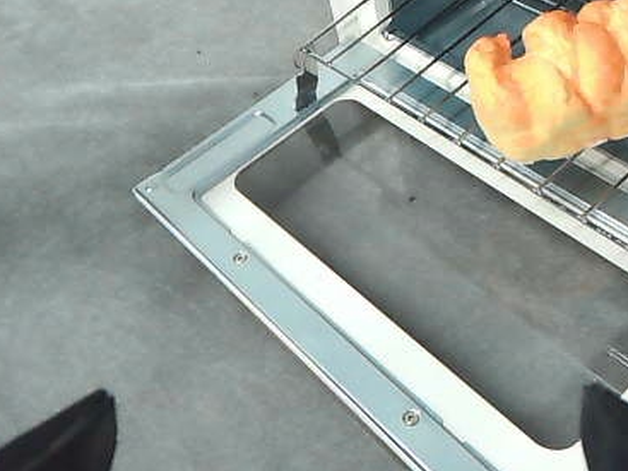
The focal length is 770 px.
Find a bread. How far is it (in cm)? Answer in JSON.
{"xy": [604, 71], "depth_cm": 30.6}
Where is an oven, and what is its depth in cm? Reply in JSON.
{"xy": [454, 285], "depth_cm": 39.6}
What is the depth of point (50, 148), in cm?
51.5
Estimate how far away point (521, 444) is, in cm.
30.0
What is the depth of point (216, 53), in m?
0.547
